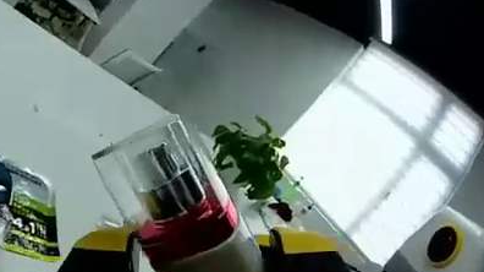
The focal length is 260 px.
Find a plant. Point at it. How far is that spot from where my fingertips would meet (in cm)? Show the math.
Where the fingertips would meet: at (201, 212), depth ≈ 12.4 cm
Plant: at (258, 162), depth ≈ 101.8 cm
Forward = object depth − fingertip depth = 101.8 − 12.4 = 89.4 cm
Right of the fingertips ≈ 21.3 cm
Down from the fingertips ≈ 14.8 cm
Straight-line distance = √(forward² + right² + down²) = √(89.4² + 21.3² + 14.8²) = 93.1 cm
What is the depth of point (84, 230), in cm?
34.8
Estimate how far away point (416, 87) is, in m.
2.030
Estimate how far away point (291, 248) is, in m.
0.088
